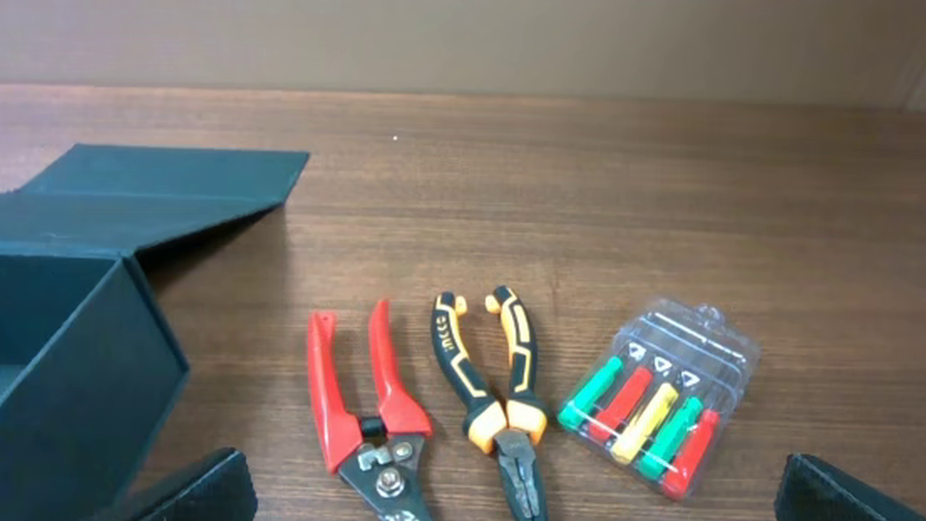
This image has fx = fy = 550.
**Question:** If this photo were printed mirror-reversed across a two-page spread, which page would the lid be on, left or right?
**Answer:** Right

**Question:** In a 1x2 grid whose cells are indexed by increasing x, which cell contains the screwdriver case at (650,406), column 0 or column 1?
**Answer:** Column 1

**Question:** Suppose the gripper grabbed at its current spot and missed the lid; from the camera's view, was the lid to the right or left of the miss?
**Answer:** Left

